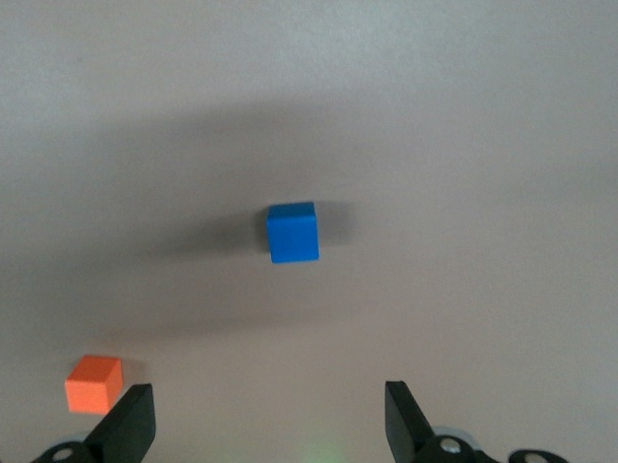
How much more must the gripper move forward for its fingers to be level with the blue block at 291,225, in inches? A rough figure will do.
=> About 9in.
